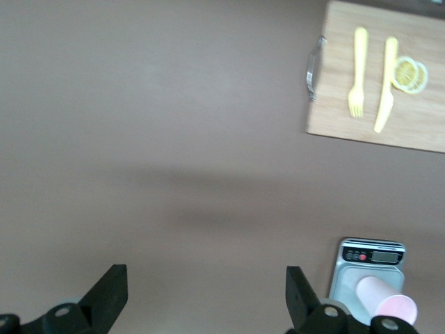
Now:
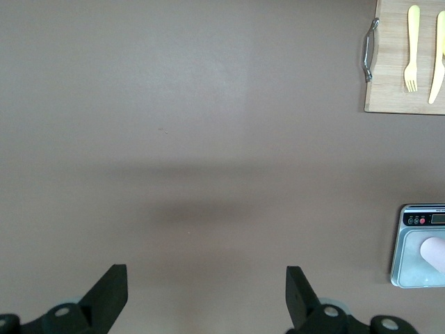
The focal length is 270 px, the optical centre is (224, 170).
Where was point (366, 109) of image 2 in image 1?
[307, 130]
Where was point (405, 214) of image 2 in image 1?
[344, 248]
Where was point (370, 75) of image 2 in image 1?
[313, 95]
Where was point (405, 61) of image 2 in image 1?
[350, 84]
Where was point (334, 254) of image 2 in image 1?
[265, 283]
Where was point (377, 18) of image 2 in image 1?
[323, 36]
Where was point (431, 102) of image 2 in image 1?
[378, 131]
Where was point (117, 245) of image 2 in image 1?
[25, 248]
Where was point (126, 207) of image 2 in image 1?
[38, 208]
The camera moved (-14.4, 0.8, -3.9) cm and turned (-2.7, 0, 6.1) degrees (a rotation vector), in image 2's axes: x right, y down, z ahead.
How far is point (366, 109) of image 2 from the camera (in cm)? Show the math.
In image 1: (307, 130)
Lens distortion: small
Without the rotation = (307, 130) rotated by (2.7, 0, -6.1) degrees = (302, 108)
Parallax in x = 302 - 366 = -64 px
Pixels from centre = 302 - 224 = 78 px
Depth = (focal length × move right - pixels from centre × move ahead) / parallax = (270 × (-14.4) - 78 × (-3.9)) / (-64) = (-3888 - (-304.2)) / (-64) = -3583.8 / (-64) = 56.0 cm
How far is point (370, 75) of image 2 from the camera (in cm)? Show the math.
In image 1: (313, 95)
Lens distortion: small
Without the rotation = (313, 95) rotated by (2.7, 0, -6.1) degrees = (305, 72)
Parallax in x = 305 - 370 = -65 px
Pixels from centre = 305 - 224 = 81 px
Depth = (focal length × move right - pixels from centre × move ahead) / parallax = (270 × (-14.4) - 81 × (-3.9)) / (-65) = (-3888 - (-315.9)) / (-65) = -3572.1 / (-65) = 55.0 cm
